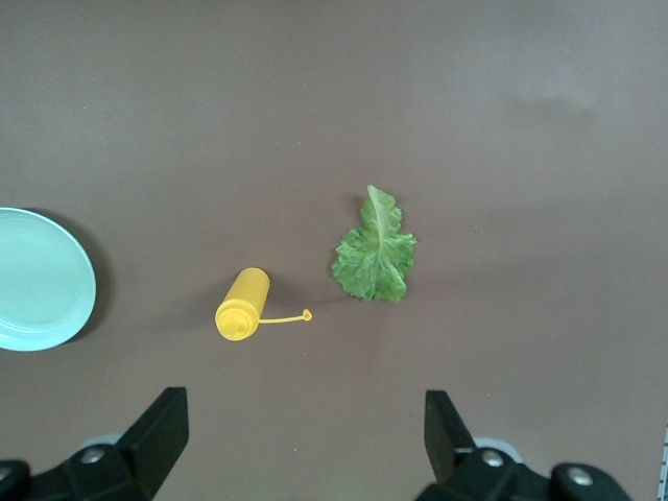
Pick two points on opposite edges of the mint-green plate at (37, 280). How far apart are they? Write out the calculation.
True size: about 18.2 cm
Edge pixels: (48, 218), (48, 348)
Apparent size = 348 - 218 = 130 px
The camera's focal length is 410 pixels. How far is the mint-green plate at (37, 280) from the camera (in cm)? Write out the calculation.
Distance = focal length * true size / apparent size = 410 * 18.2 / 130 = 57.4 cm
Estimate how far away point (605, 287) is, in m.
0.626
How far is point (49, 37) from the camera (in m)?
0.486
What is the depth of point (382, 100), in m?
0.534
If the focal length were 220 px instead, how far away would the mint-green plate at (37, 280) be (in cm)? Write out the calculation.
Distance = focal length * true size / apparent size = 220 * 18.2 / 130 = 30.8 cm
